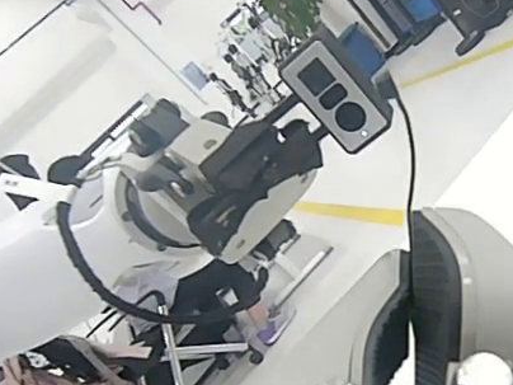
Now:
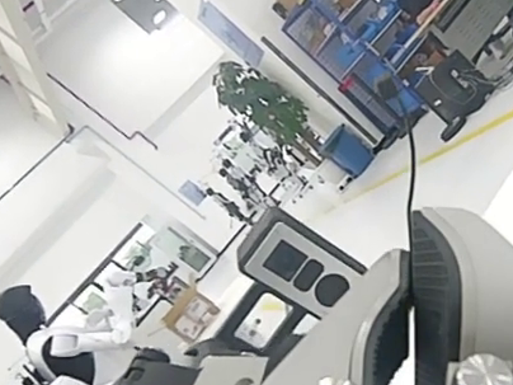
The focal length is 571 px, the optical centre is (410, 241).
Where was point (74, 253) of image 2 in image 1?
[71, 124]
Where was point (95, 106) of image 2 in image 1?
out of view
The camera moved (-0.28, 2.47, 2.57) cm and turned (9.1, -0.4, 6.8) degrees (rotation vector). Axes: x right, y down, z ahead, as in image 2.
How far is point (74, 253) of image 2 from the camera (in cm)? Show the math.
In image 1: (71, 124)
Lens distortion: small
Corrected for the turn = (71, 124) rotated by (-9.1, 0.4, -6.8) degrees = (75, 256)
Parallax in y = 256 - 253 = 3 px, too small to triangulate
Estimated depth ≈ 638.4 cm
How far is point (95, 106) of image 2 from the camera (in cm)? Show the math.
In image 1: out of view, so can't triangulate
Estimated depth ≈ 640.4 cm
